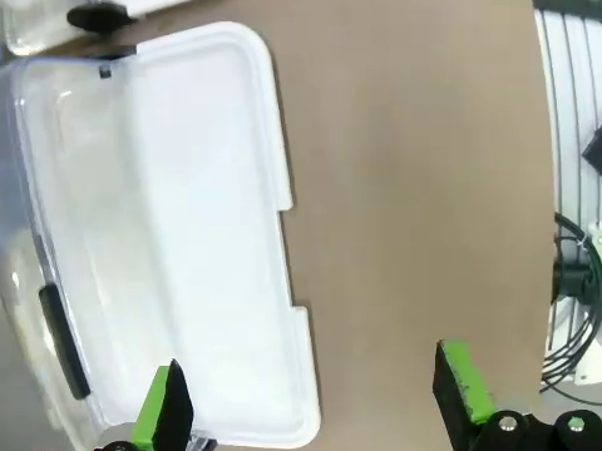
[request] Would you say point (543, 256) sits under 250 millimetres away from the camera? Write 1 for yes and 0 for no.
[reply] 0
[request] Estimate how far from the lens point (489, 432) is. Use mm.
[reply] 87 millimetres
[request] How distant is point (33, 6) from point (379, 307)? Use mm.
[reply] 502 millimetres
